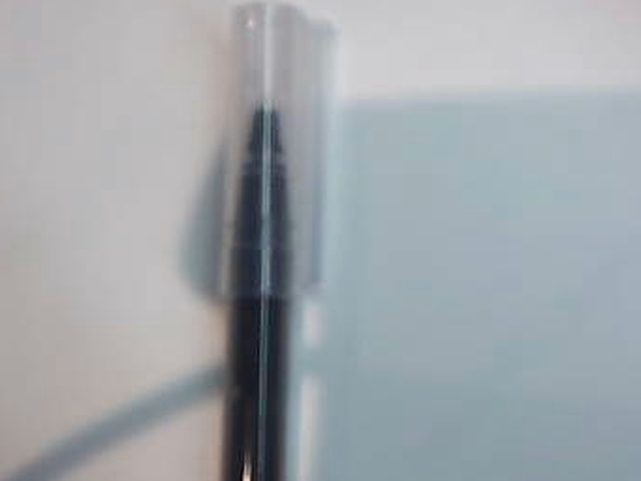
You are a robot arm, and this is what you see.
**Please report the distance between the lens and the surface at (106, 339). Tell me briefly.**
About 4.8 inches.

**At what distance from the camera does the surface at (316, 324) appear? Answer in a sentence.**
The camera is 4.6 inches from the surface at (316, 324).

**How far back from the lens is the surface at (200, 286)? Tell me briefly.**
About 4.7 inches.

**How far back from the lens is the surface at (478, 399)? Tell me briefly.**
Roughly 4.5 inches from the viewpoint.

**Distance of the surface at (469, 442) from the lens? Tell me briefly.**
About 4.4 inches from the camera.

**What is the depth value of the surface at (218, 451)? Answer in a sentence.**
It's roughly 4.6 inches from the lens.

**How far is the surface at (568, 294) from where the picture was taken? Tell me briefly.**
Maybe 4.5 inches.

